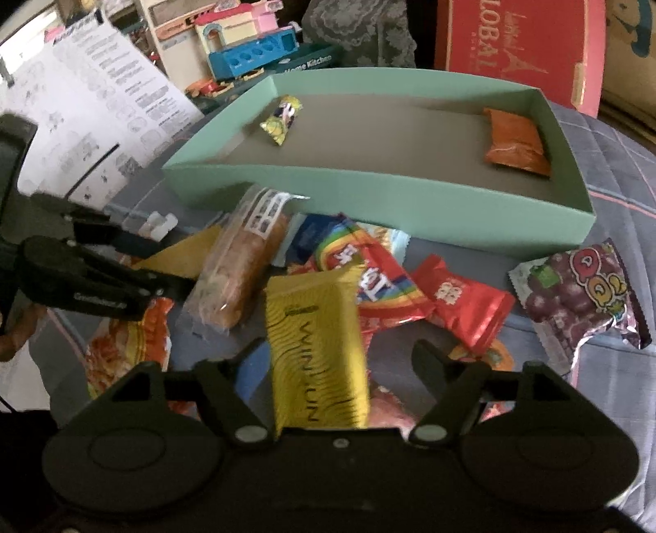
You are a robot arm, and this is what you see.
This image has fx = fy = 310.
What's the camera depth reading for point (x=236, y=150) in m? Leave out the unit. 0.354
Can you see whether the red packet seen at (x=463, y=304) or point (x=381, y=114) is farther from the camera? point (x=381, y=114)
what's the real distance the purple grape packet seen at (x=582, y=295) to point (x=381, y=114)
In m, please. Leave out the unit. 0.311
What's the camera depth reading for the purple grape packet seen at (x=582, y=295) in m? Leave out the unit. 0.151
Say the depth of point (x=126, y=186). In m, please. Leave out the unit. 0.376
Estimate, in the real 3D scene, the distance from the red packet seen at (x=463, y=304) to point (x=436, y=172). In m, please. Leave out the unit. 0.148
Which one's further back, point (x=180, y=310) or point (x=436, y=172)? point (x=436, y=172)
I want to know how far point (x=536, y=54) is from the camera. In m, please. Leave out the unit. 0.358
